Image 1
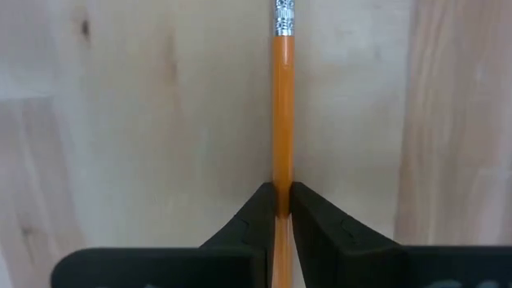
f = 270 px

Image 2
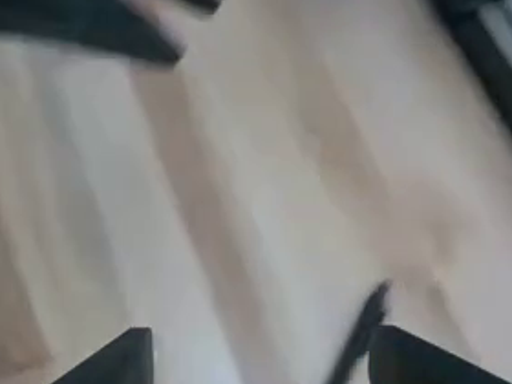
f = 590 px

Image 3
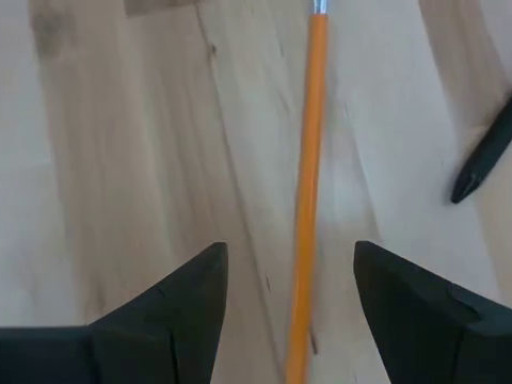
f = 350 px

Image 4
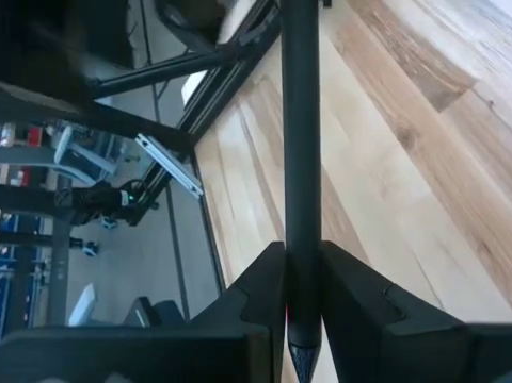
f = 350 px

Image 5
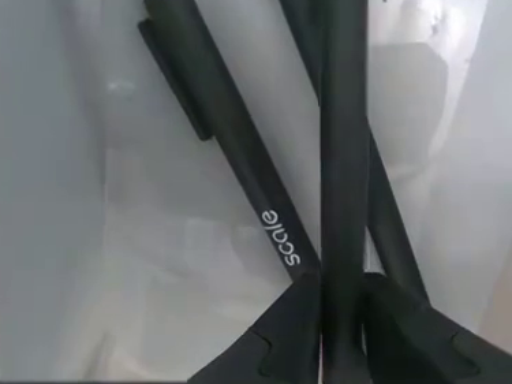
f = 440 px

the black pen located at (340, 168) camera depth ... 8.8cm
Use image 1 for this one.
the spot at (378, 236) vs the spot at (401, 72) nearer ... The spot at (378, 236)
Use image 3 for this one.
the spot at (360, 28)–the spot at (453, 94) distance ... 5.1cm
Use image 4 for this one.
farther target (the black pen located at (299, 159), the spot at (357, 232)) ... The spot at (357, 232)
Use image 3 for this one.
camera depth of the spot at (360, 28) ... 15.5cm
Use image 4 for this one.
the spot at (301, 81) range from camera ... 8.6cm
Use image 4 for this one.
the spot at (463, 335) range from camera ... 3.7cm
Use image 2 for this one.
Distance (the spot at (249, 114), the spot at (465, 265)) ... 16.2cm
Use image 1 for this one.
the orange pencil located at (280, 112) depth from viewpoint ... 9.9cm
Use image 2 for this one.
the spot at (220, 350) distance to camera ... 32.0cm
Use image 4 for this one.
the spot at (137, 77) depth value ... 53.9cm
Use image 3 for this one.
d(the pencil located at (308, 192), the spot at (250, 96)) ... 4.9cm
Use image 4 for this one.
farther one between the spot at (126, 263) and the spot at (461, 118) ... The spot at (126, 263)
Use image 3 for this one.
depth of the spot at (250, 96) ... 15.3cm
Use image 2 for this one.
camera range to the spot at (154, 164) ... 36.3cm
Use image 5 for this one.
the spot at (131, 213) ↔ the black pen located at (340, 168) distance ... 6.2cm
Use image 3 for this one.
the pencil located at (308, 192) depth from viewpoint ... 14.7cm
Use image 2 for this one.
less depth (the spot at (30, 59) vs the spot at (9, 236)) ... The spot at (9, 236)
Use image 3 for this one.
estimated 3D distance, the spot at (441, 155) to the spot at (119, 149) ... 14.0cm
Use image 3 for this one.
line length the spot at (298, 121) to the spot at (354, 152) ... 2.8cm
